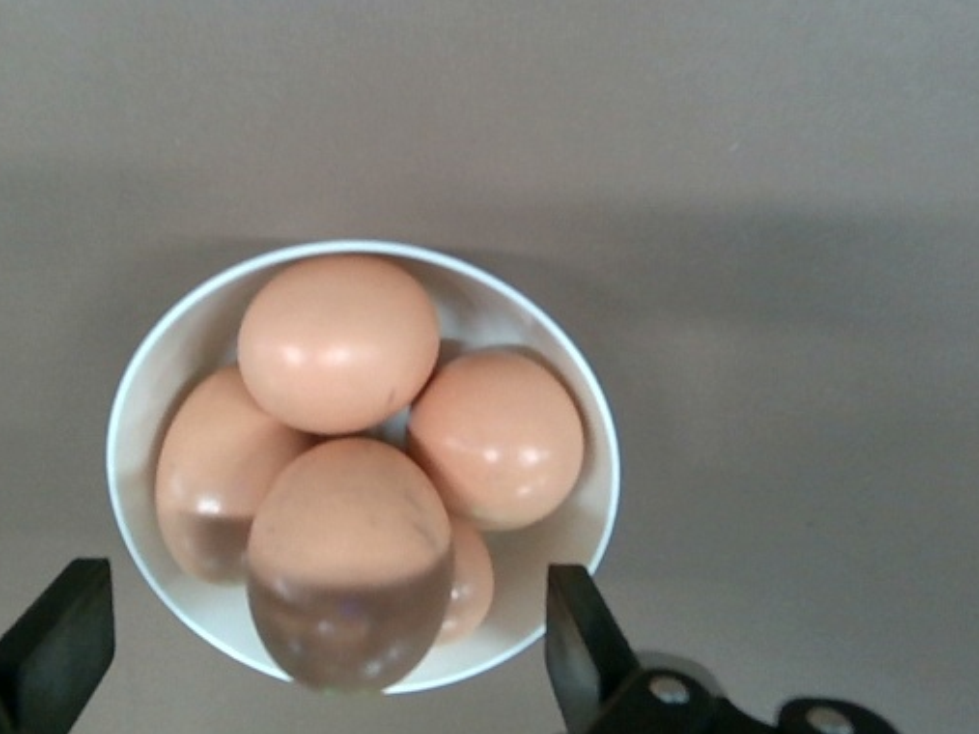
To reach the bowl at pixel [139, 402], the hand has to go left.
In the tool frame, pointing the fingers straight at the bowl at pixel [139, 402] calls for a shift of 0.047 m to the left and 0.036 m up.
